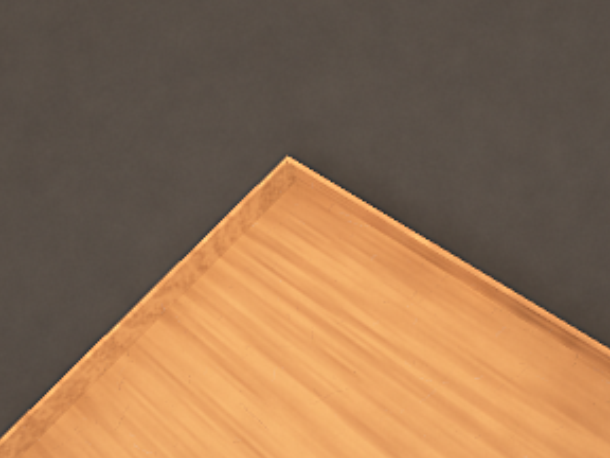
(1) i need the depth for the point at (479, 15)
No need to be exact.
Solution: About 43cm from the camera.
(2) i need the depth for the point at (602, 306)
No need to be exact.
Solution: About 31cm from the camera.
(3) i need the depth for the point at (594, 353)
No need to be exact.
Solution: About 29cm from the camera.
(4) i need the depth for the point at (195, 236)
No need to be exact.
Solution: About 40cm from the camera.
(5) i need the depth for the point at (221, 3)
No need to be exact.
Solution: About 51cm from the camera.
